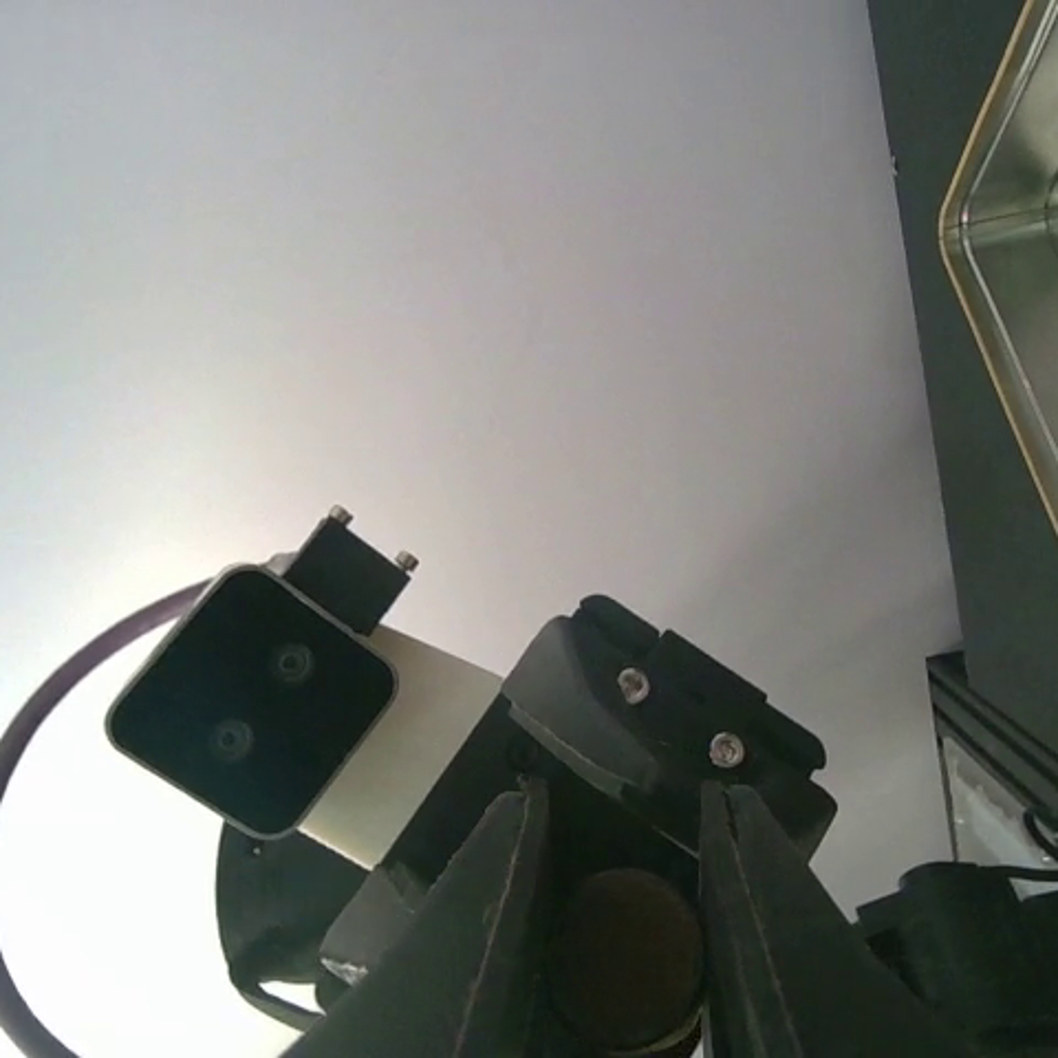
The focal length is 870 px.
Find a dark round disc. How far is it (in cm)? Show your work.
Position in the image: (629, 959)
Edge pixels: (554, 963), (702, 963)
Size in the image = 702 - 554 = 148 px
True size ≈ 1.4 cm
Distance = focal length · true size / size in the image = 870 · 1.4 / 148 = 8.2 cm
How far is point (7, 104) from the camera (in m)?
0.634
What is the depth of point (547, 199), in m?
0.662
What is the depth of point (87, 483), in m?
0.682
